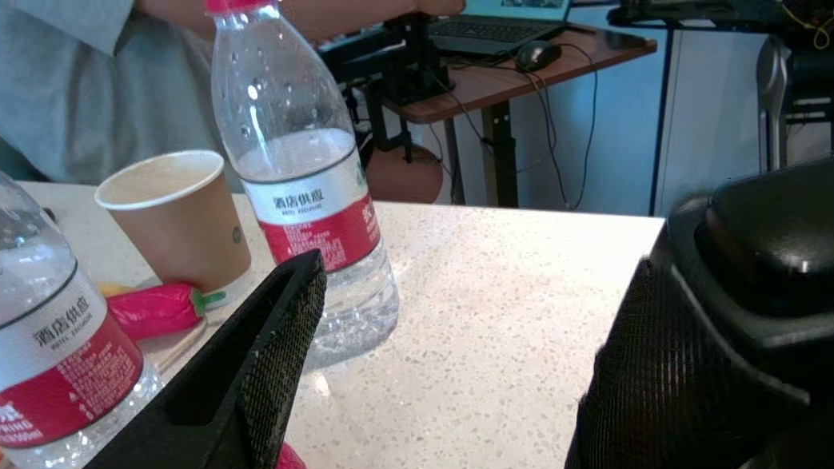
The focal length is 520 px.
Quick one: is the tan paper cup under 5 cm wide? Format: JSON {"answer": false}
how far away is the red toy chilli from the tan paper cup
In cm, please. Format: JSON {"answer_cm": 6.4}
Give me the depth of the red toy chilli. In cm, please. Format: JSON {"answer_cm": 33.3}
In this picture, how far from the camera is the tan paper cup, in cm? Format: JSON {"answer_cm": 32.1}
